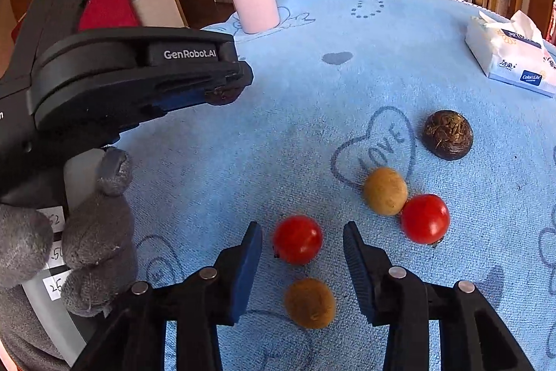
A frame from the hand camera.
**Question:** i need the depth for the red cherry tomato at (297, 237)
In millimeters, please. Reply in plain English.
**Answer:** The distance between the lens and the red cherry tomato at (297, 237) is 118 millimeters.

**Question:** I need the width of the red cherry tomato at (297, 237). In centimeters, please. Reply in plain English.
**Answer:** Measured across, the red cherry tomato at (297, 237) comes to 2.6 centimeters.

